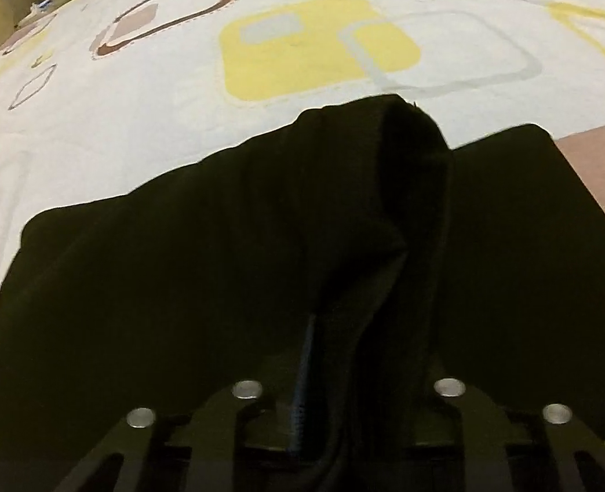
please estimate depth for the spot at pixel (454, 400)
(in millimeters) ~71 mm
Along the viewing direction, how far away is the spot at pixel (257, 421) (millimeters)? ~74 mm
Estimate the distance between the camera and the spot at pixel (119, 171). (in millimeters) ~260 mm
